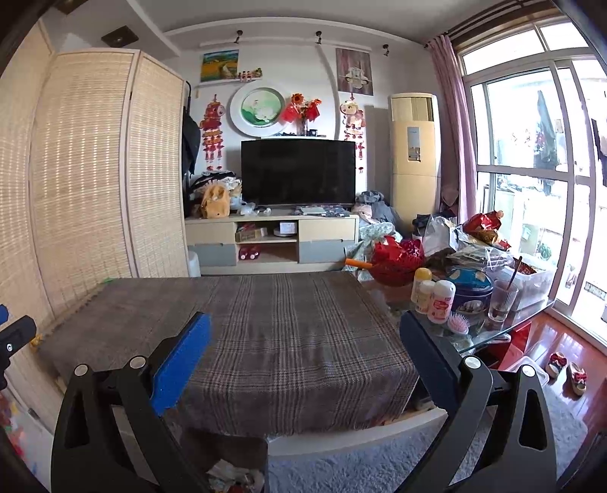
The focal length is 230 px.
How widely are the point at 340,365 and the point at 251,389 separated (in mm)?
172

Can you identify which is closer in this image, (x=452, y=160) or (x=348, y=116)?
(x=452, y=160)

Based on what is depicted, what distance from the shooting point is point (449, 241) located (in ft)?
2.144

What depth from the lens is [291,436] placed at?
446mm

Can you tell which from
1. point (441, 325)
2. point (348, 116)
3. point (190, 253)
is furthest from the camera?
point (348, 116)

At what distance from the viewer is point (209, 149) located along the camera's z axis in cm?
207.4

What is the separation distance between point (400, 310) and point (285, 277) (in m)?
0.409

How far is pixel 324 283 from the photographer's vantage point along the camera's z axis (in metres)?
0.777

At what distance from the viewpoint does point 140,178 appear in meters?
0.884

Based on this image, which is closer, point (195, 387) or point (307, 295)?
point (195, 387)

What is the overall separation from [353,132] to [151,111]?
1931mm

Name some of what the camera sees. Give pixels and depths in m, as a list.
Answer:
- plaid cloth (288,341): 0.479 m

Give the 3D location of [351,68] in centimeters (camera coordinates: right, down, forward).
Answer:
(54.4, -200.0, 195.9)

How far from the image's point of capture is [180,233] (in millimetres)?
1288

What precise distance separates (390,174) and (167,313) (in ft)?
7.927

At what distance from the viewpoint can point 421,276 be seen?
59.5 cm

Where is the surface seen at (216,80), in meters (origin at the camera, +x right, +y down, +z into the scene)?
(-0.909, -1.776, 1.857)

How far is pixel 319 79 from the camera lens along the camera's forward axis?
77.96 inches
